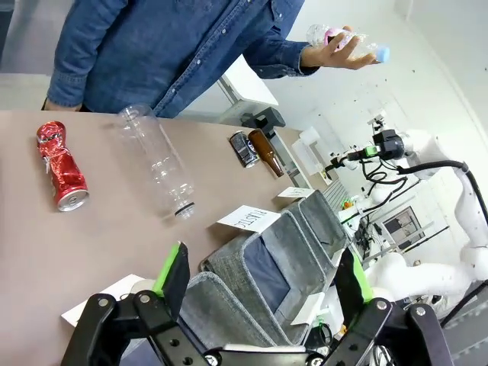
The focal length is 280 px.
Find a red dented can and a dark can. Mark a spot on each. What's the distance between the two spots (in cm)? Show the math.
Red dented can: at (63, 175), depth ≈ 32.4 cm
Dark can: at (244, 149), depth ≈ 84.4 cm
Gap in the image plane ≈ 26.8 cm
Depth gap = 84.4 − 32.4 = 52.0 cm
Straight-line distance = √(gap in the image plane² + depth gap²) = √(26.8² + 52.0²) = 58.5 cm
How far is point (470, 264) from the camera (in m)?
0.66
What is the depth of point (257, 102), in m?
1.52
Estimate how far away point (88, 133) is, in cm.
44.5
